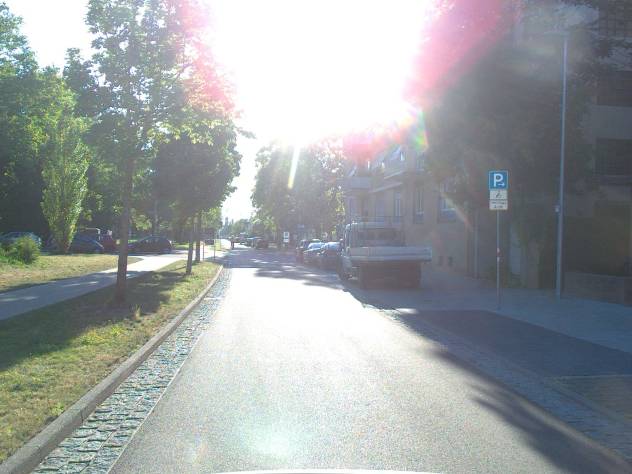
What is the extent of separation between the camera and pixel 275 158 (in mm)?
72144

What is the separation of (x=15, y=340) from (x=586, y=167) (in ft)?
82.6

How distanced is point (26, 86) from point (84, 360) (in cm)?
5374

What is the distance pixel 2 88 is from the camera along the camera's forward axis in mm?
52461

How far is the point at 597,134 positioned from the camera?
27718 millimetres

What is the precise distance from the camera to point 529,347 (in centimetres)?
966

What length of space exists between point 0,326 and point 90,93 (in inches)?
173

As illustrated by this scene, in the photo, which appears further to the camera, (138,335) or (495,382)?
(138,335)

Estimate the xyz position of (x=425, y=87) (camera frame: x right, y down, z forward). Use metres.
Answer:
(3.50, -4.57, 20.52)

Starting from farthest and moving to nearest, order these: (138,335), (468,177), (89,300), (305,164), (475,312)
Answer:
(305,164) > (468,177) > (475,312) > (89,300) > (138,335)

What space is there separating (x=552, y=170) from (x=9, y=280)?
17815 millimetres

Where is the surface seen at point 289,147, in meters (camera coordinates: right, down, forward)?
(-3.04, -9.78, 72.85)

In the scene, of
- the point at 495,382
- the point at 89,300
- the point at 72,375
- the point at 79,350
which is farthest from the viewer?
the point at 89,300

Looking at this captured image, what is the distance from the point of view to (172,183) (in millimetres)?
23039

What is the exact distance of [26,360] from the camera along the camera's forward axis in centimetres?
707

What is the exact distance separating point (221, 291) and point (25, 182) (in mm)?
41597

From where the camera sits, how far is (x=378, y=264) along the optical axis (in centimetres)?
2353

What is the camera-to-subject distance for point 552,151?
22.6 metres

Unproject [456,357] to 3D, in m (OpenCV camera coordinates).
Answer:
(1.87, 1.53, 8.54)

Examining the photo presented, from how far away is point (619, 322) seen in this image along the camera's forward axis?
41.2 ft

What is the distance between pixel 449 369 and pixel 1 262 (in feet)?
61.6

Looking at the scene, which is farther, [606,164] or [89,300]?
[606,164]

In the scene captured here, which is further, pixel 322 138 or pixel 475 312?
pixel 322 138
